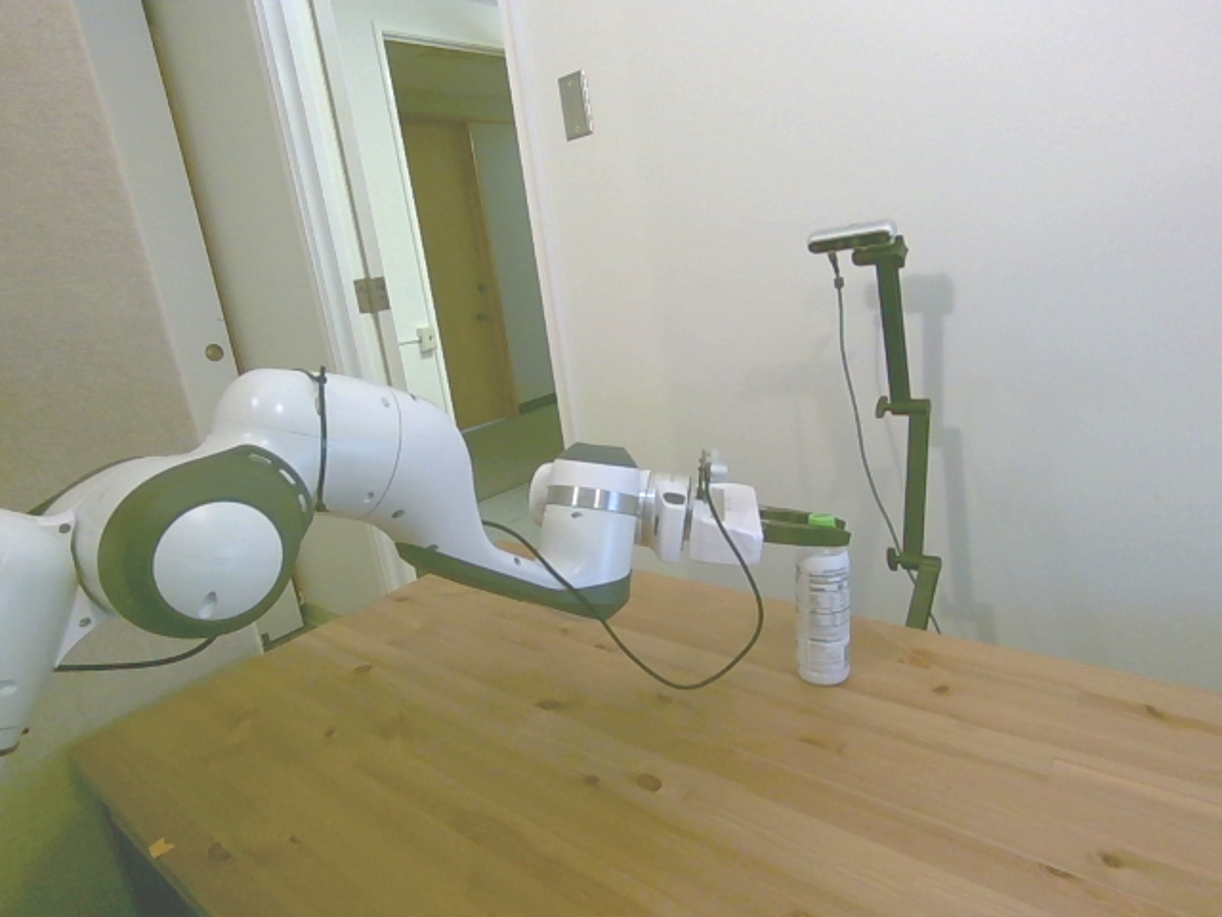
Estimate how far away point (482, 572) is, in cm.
66.2
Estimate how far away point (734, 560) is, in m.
0.756
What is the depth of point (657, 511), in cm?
81.4
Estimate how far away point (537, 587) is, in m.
0.698
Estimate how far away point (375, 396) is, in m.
0.602
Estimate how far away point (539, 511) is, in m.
0.839
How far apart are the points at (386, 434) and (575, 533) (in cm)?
22.3
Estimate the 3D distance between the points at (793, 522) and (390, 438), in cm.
44.5
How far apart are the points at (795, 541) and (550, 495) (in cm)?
27.1
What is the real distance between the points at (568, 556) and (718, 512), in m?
0.183
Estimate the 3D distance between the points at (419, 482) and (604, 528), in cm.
20.1
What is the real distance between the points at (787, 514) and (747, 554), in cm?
12.2
